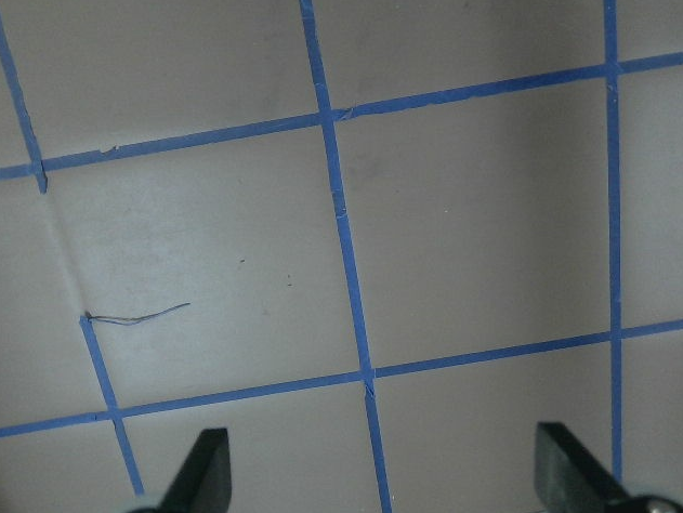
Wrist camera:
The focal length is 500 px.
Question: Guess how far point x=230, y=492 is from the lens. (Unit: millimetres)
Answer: Roughly 146mm from the viewpoint.

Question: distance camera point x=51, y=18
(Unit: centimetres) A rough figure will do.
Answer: About 39cm.

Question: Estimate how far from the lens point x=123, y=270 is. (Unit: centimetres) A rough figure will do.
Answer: 45cm.

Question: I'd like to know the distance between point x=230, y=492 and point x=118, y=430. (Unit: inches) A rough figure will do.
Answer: It comes to 16in.

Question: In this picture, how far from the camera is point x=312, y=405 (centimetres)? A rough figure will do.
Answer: Depth: 49cm.

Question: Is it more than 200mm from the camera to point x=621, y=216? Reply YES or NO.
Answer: YES

